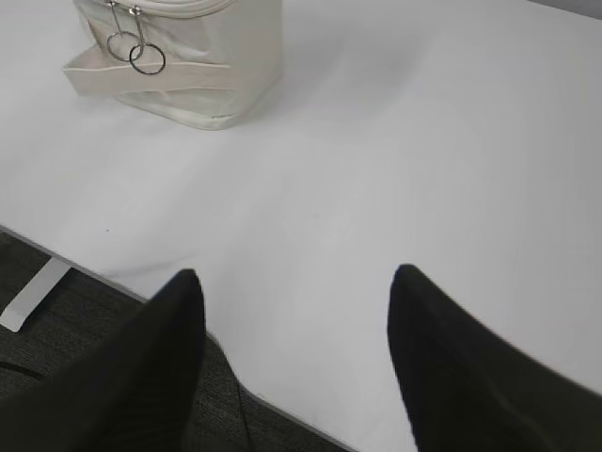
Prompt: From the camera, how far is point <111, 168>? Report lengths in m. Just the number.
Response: 0.443

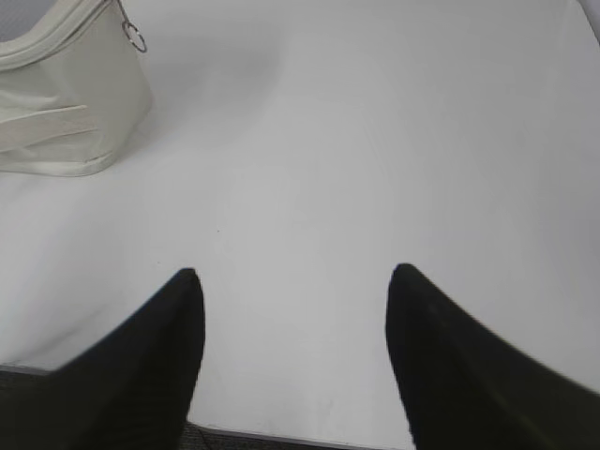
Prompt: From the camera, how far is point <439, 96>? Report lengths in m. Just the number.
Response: 0.496

